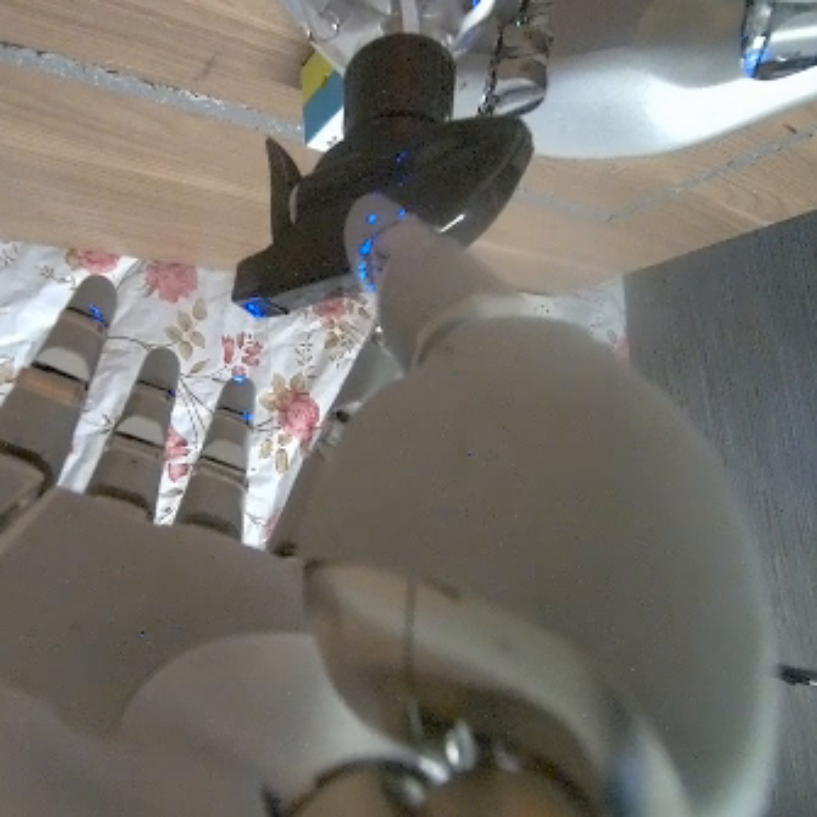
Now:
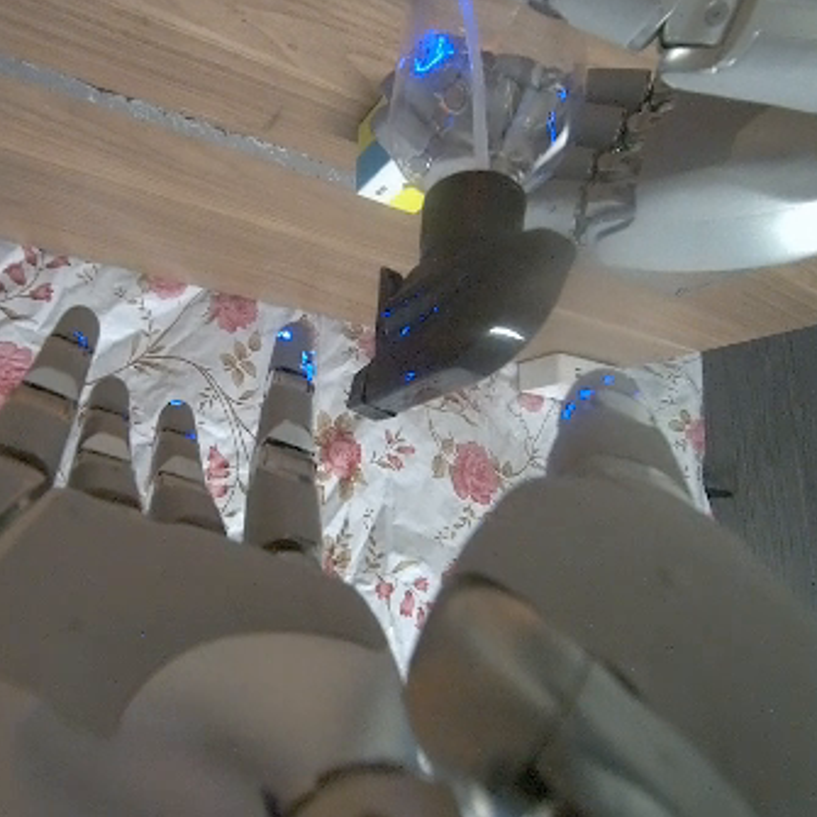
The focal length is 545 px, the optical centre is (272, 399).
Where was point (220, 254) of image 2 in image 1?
[154, 221]
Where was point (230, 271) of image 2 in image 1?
[166, 238]
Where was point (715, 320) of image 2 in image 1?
[638, 242]
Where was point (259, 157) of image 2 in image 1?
[192, 111]
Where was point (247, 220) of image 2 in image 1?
[182, 182]
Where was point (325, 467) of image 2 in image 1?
[285, 430]
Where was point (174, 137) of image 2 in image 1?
[95, 95]
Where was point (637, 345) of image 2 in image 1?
[568, 273]
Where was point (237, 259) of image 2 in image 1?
[173, 225]
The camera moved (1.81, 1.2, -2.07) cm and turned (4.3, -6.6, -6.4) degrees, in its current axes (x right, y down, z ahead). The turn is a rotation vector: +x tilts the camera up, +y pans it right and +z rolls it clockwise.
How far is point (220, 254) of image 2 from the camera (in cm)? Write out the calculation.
Same point in image 1: (154, 221)
Lens distortion: small, but non-square pixels can throw off triangulation
Depth ≈ 56.5 cm
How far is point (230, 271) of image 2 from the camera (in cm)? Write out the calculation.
Same point in image 1: (166, 238)
Lens distortion: small, but non-square pixels can throw off triangulation
Depth ≈ 60.2 cm
